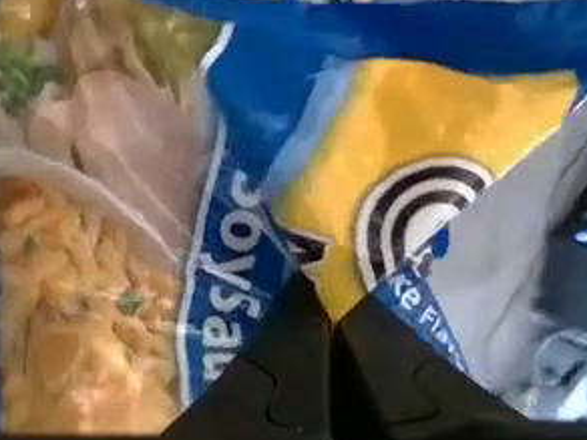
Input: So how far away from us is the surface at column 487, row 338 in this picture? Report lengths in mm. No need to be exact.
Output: 2743 millimetres
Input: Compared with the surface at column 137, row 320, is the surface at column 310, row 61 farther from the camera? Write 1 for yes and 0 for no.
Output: 0
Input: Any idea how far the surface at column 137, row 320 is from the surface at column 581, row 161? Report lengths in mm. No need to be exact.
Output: 2906 millimetres
